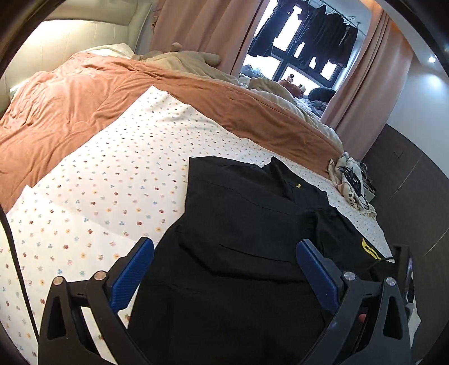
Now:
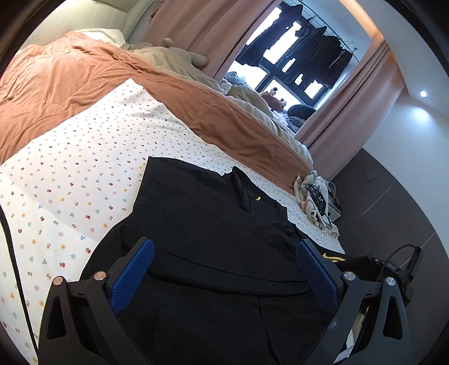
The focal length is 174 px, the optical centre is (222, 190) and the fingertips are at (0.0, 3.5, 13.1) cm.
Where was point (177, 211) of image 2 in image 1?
[227, 206]
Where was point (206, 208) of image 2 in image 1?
[254, 200]
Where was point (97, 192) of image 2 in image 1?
[144, 198]
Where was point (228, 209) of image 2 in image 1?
[274, 198]
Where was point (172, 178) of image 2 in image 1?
[216, 175]
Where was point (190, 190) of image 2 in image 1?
[236, 185]
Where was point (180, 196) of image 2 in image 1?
[228, 192]
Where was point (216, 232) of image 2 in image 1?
[267, 222]
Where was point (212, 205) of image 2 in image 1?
[258, 197]
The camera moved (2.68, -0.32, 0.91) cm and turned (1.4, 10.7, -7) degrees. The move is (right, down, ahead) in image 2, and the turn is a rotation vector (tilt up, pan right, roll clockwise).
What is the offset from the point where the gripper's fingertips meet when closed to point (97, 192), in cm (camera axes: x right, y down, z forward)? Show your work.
Match in image 1: (144, 198)
Lens distortion: too large to triangulate
Depth by eye ≈ 23.1 cm
Right of the camera ≈ -20.5 cm
Down from the camera ≈ 0.4 cm
Offset = (right, down, depth) − fingertips = (-20.5, 0.4, 23.1) − (0.0, 3.5, 13.1) = (-20.5, -3.1, 10.0) cm
Between the fingers? no
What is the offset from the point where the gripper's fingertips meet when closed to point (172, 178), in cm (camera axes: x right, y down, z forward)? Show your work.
Match in image 1: (216, 175)
Lens distortion: too large to triangulate
Depth by eye ≈ 34.5 cm
Right of the camera ≈ -10.3 cm
Down from the camera ≈ -2.3 cm
Offset = (right, down, depth) − fingertips = (-10.3, -2.3, 34.5) − (0.0, 3.5, 13.1) = (-10.3, -5.8, 21.4) cm
Between the fingers? no
